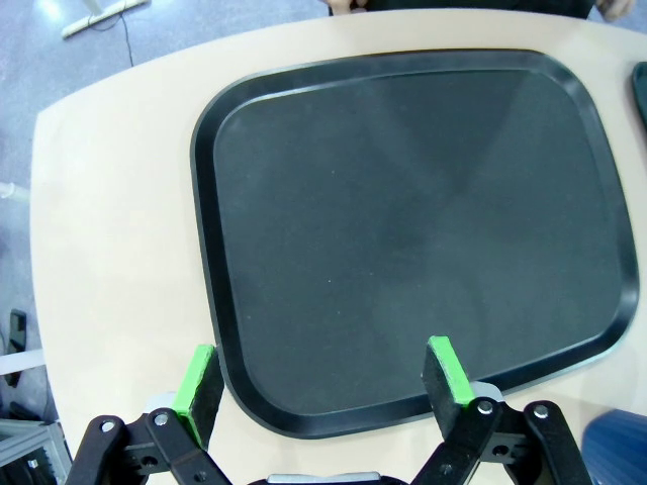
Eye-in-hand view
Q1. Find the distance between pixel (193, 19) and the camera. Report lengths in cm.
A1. 124.0 cm from the camera.

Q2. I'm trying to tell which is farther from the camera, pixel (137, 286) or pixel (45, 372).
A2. I'd go with pixel (45, 372).

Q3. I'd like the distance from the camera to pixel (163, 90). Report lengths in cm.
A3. Estimated at 27.4 cm.

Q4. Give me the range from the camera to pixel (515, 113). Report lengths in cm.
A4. The camera is 25.9 cm from pixel (515, 113).

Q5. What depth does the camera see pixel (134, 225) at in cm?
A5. Maybe 26.2 cm.

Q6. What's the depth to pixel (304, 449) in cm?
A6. Depth: 24.0 cm.

